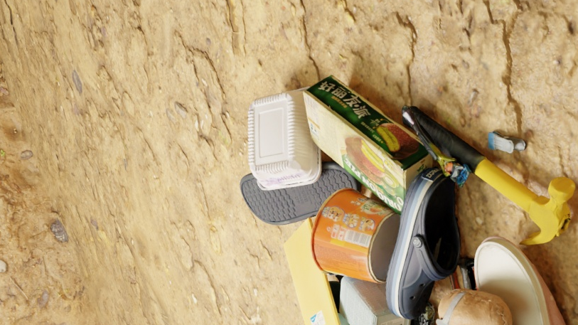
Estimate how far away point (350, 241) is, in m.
1.008
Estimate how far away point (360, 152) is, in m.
0.987
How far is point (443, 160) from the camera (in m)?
0.900
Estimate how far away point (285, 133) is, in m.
1.108
